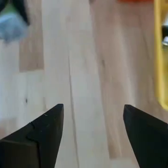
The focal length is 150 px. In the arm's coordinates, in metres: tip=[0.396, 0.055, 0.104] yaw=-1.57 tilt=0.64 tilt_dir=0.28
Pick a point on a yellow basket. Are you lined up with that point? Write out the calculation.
Yellow basket: at (159, 70)
Spot straight below the gripper: (102, 116)
Gap right in the picture ≈ 0.067 m
Gap up in the picture ≈ 0.048 m
Picture right, in the arm's axes = (cos(yaw), sin(yaw)) = (cos(-1.57), sin(-1.57)) = (0.001, -1.000)
Picture up, in the arm's axes = (-sin(yaw), cos(yaw)) = (1.000, 0.001)
Move = gap right × picture right + gap up × picture up = 0.067 × (0.001, -1.000) + 0.048 × (1.000, 0.001) = (0.048, -0.067) m
New position = tip + move = (0.396, 0.055) + (0.048, -0.067) = (0.444, -0.012) m
Distance to move = √(0.048² + (-0.067)²) = 0.082 m
Lined up (within 0.02 m)? 0.082 ≥ 0.02, so no
